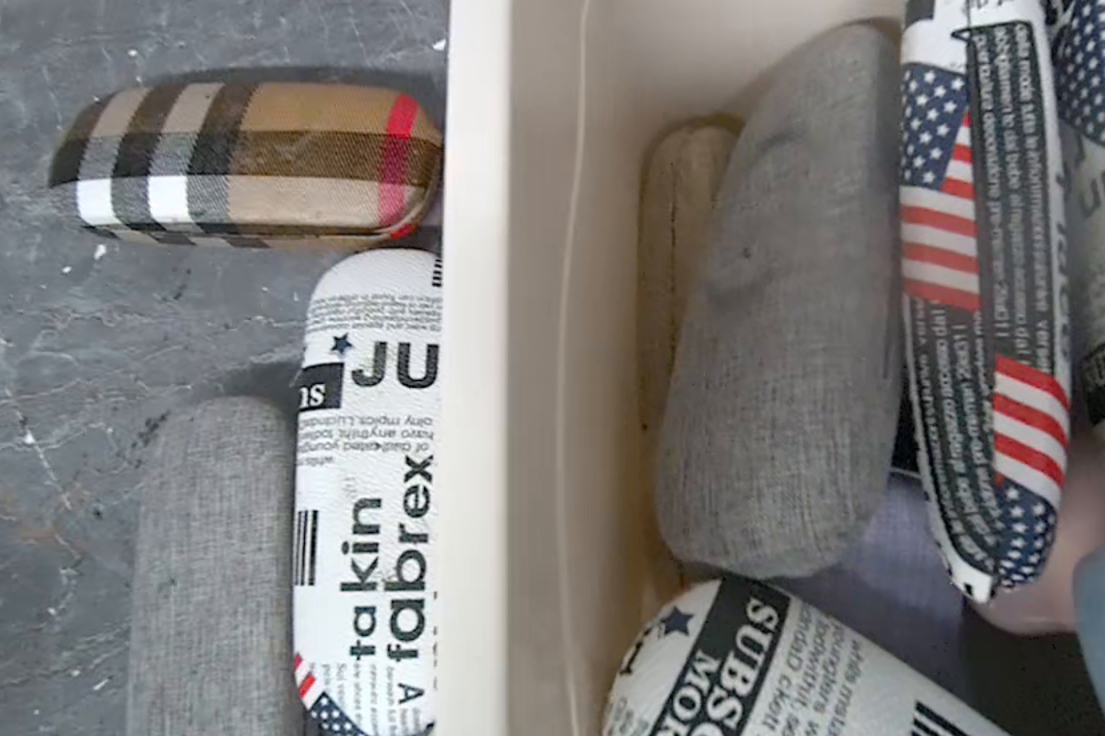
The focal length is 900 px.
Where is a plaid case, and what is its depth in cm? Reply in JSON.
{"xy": [252, 163], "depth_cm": 34.2}
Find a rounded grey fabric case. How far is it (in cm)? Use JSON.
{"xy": [783, 322], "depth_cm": 21.3}
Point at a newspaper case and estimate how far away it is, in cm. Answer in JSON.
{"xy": [377, 503], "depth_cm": 30.5}
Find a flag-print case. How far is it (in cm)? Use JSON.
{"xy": [979, 251], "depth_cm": 20.4}
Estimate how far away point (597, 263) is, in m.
0.226
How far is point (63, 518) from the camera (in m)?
0.359
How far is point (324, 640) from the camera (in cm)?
29.5
